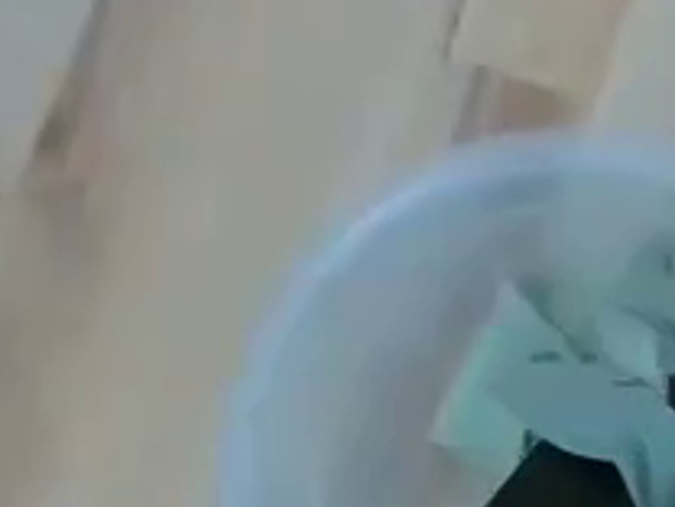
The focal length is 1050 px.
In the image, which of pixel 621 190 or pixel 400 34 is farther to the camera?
pixel 400 34

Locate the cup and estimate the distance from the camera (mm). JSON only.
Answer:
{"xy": [332, 352], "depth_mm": 168}

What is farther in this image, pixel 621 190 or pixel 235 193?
pixel 235 193

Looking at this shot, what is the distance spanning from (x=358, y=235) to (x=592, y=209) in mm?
35

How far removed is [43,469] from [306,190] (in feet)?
0.30

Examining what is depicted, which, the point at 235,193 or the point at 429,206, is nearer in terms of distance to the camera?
the point at 429,206

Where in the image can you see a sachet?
(566, 381)

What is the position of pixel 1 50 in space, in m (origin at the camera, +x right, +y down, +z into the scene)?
(-0.082, -0.051, 0.288)

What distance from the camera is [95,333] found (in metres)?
0.27

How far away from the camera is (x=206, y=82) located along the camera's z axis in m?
0.27

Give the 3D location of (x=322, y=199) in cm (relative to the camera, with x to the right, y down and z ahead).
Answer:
(-0.2, -1.3, 25.5)

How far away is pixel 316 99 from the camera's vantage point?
10.22 inches

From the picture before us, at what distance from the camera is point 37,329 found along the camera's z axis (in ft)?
0.90

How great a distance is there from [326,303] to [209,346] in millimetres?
100

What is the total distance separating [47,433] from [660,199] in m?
0.17

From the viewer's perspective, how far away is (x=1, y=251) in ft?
0.92

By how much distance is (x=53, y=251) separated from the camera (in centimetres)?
27.5

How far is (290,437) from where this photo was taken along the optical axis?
0.17 m

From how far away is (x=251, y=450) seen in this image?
16.5 cm
